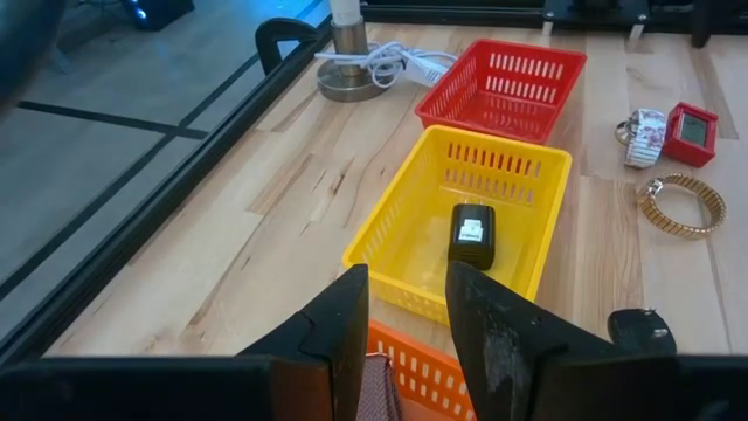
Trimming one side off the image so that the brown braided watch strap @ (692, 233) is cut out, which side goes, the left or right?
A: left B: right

B

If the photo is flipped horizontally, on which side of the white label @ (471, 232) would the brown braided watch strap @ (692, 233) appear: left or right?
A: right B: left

B

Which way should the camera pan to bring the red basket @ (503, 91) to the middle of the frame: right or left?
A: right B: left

A

